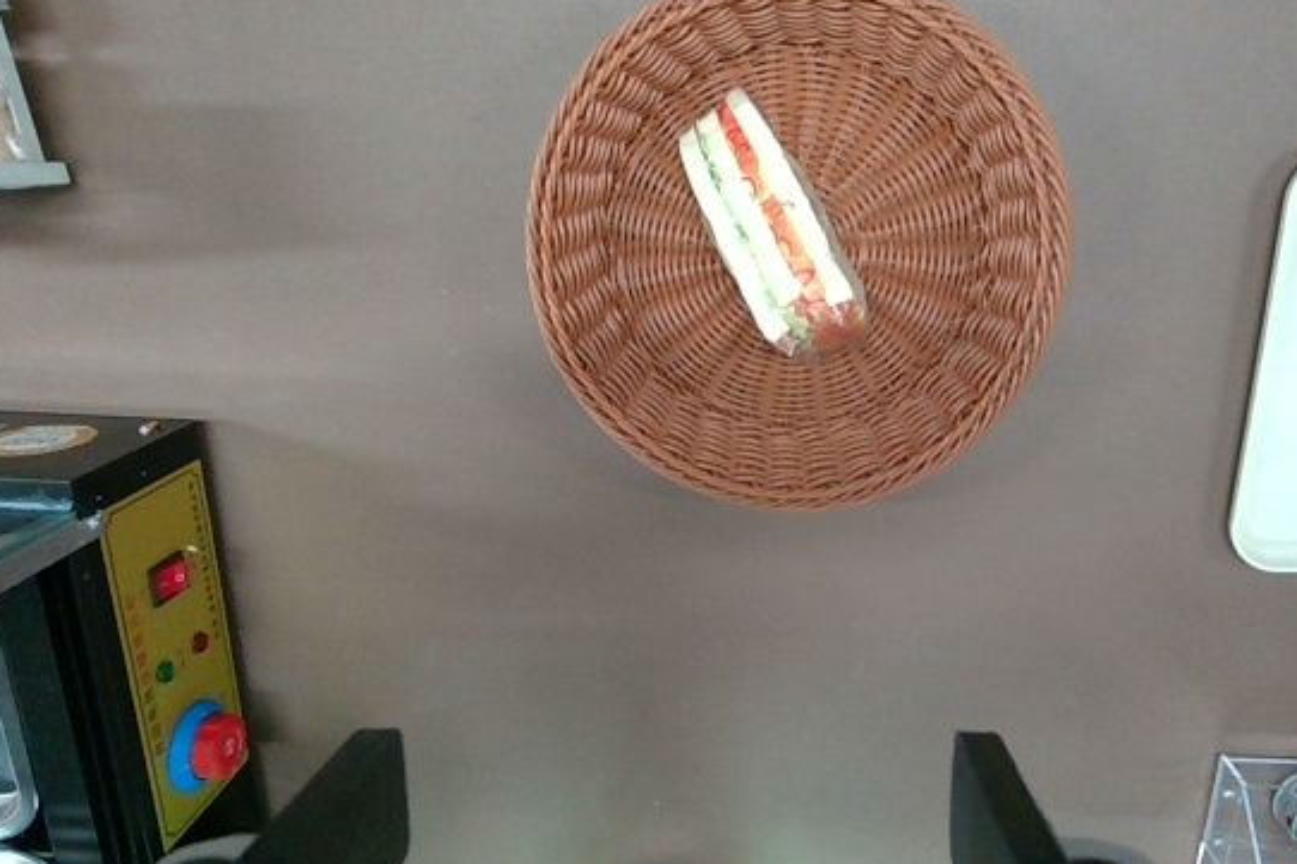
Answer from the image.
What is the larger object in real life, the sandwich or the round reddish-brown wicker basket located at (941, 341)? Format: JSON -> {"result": "round reddish-brown wicker basket"}
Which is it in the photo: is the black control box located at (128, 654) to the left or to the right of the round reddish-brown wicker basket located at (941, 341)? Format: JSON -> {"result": "left"}
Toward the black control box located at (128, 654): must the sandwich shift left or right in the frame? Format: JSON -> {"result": "left"}
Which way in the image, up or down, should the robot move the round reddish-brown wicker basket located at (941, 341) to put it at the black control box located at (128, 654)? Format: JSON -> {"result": "down"}
